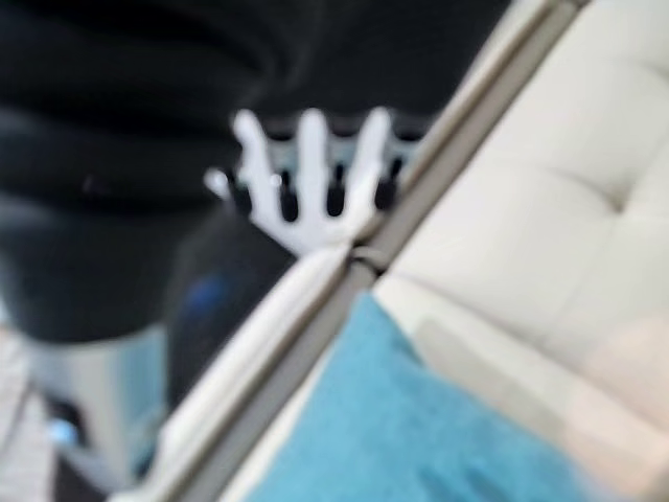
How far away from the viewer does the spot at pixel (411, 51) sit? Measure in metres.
about 0.064 m
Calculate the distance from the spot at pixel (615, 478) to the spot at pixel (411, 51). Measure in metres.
about 0.297 m
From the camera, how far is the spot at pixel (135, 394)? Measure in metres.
about 0.094 m
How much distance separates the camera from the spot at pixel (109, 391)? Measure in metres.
about 0.087 m
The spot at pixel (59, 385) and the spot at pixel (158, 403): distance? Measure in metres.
about 0.036 m
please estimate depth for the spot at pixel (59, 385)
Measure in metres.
about 0.082 m
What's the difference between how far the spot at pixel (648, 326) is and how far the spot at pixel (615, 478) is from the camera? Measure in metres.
about 0.064 m
